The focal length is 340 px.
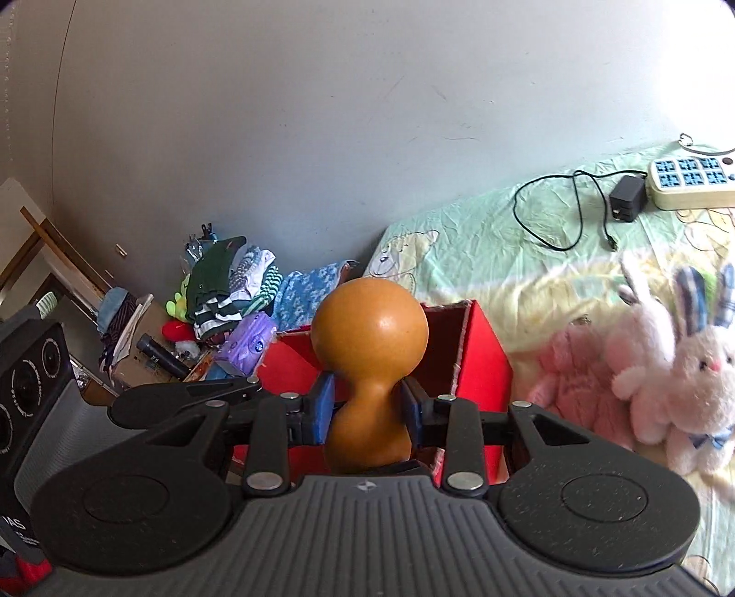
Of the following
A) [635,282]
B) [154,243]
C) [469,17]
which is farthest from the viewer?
[154,243]

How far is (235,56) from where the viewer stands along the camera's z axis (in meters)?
0.536

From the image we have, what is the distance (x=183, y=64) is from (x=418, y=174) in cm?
60.5

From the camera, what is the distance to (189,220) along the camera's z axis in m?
1.012

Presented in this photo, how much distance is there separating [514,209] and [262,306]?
613 millimetres

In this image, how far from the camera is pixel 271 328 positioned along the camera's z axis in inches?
29.74

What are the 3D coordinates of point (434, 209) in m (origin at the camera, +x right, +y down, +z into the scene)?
(0.137, -0.183, 0.682)

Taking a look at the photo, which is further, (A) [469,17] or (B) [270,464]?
(A) [469,17]

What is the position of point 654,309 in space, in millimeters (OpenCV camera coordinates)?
(229, 8, 203)

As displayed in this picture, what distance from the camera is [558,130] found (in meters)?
0.463

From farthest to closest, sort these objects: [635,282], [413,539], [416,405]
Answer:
[635,282] → [416,405] → [413,539]

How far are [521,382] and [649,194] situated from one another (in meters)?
0.328

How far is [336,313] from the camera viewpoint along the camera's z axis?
0.422 feet

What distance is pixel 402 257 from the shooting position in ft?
2.067

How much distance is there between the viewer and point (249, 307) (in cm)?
81.0

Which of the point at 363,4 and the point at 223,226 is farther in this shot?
the point at 223,226

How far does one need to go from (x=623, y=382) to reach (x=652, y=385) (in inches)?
1.01

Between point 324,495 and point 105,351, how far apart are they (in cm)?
140.8

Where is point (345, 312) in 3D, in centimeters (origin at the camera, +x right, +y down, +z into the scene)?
(-0.8, 0.5, 12.7)

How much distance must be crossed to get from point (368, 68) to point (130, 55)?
26.43 inches

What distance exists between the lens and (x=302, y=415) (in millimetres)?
94

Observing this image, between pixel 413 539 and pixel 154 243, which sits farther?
pixel 154 243

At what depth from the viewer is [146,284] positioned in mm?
1590
